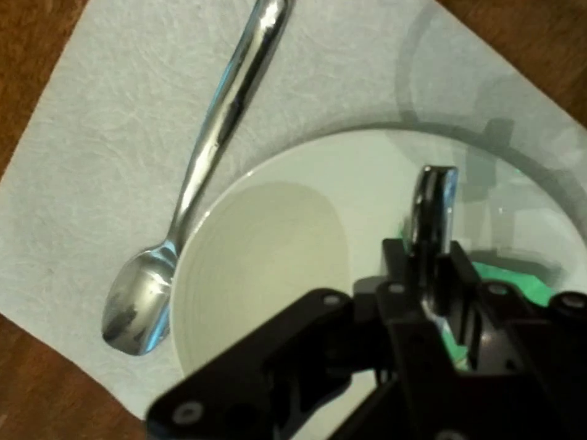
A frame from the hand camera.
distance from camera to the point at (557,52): 20.0 cm.
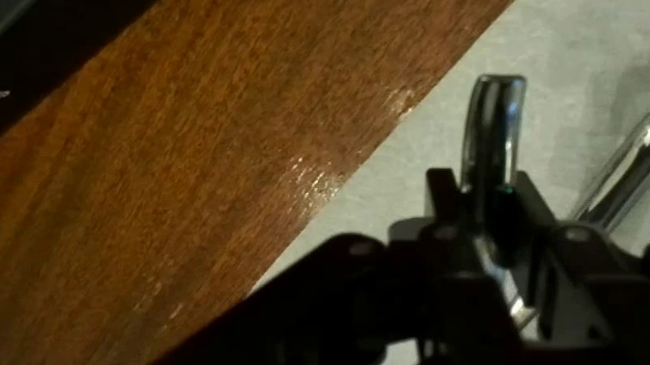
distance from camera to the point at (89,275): 34.8 cm.
